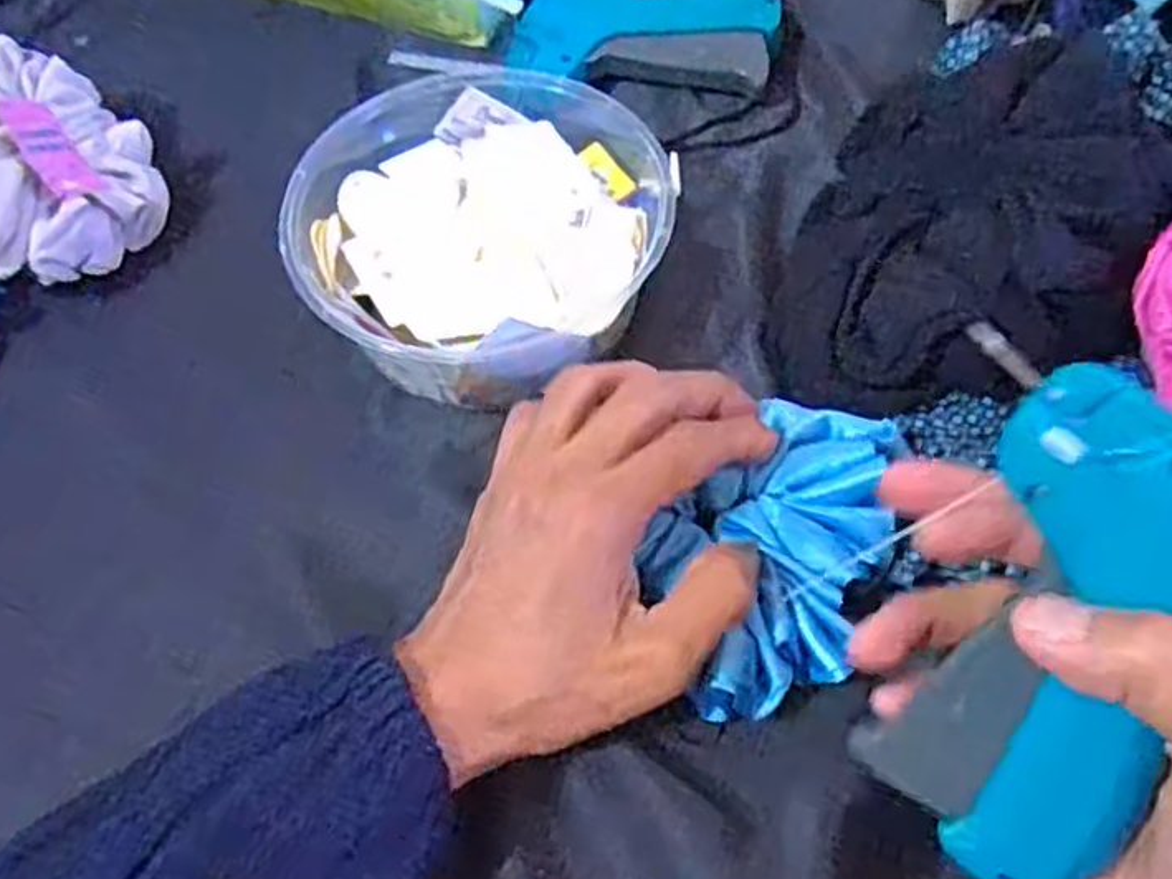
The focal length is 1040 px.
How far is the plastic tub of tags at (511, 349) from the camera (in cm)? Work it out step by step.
Opposite edges: (278, 232), (673, 232)
True size ≈ 15.6 cm
Apparent size = 673 - 278 = 395 px
Depth = focal length · true size / apparent size = 1040 · 15.6 / 395 = 41.1 cm
